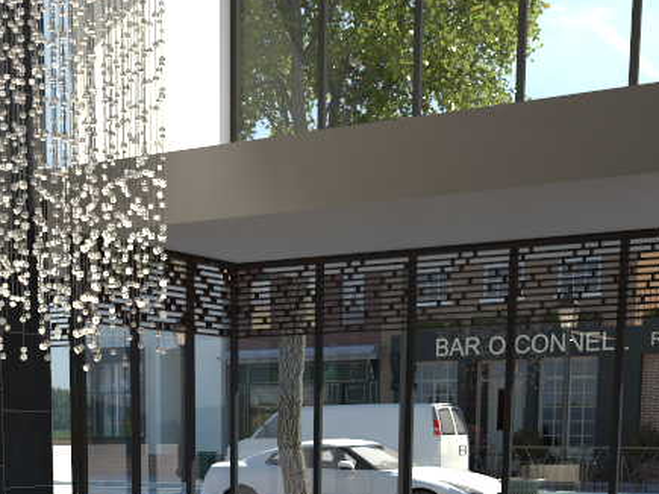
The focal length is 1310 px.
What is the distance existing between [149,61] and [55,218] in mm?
3445

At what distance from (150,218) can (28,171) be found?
37.1 inches

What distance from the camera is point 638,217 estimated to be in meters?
10.0

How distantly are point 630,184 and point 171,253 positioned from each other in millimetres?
4119

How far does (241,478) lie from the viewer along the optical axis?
1201 cm

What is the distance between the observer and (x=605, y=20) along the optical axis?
11.0 metres

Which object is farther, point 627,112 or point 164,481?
point 164,481

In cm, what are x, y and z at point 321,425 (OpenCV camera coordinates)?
(-4, 152, 1171)

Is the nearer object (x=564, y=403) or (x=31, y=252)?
(x=31, y=252)

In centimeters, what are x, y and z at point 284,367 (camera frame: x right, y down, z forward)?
(-39, 103, 1195)

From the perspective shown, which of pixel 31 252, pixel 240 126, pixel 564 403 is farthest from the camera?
pixel 240 126

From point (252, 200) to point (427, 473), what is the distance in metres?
3.05

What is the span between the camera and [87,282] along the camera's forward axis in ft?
33.6

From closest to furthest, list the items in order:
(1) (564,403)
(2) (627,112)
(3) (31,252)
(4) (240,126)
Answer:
(2) (627,112) < (3) (31,252) < (1) (564,403) < (4) (240,126)

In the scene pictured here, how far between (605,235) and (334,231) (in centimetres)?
211

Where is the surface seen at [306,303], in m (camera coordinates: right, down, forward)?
(-0.19, 0.48, 11.92)

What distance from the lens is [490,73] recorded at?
1141cm

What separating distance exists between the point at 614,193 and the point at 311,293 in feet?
11.7

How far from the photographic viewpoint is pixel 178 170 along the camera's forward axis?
9879 millimetres

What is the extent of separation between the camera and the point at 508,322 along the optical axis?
11.0 meters

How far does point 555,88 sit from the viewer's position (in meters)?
11.1

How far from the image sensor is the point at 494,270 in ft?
36.4
